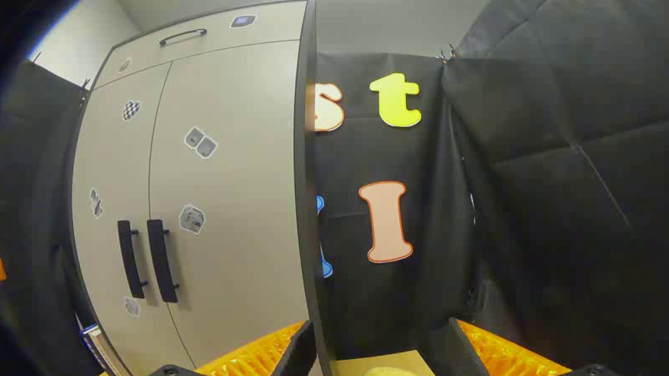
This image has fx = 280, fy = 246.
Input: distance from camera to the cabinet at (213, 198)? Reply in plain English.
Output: The camera depth at the cabinet at (213, 198) is 385 millimeters.
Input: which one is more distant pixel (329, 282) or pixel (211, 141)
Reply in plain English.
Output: Of the two, pixel (329, 282) and pixel (211, 141), the farther is pixel (329, 282).
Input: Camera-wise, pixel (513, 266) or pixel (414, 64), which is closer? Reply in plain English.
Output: Of pixel (513, 266) and pixel (414, 64), the shallower in depth is pixel (513, 266).
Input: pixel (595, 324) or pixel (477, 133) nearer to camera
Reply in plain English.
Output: Comparing how far pixel (595, 324) and pixel (477, 133) are from the camera, the nearer is pixel (595, 324).
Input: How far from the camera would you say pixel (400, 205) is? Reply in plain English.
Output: Relative to the camera, pixel (400, 205) sits at a depth of 922 millimeters.
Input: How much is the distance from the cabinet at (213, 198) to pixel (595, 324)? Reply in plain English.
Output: Straight-line distance, the cabinet at (213, 198) to pixel (595, 324): 761 millimeters.
